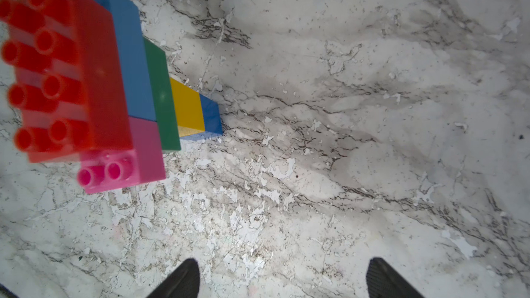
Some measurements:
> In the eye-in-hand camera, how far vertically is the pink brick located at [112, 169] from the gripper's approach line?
Up: 3.9cm.
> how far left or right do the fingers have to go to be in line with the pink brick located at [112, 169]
Left: 8.0cm.
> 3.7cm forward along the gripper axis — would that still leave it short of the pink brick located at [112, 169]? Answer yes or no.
No.
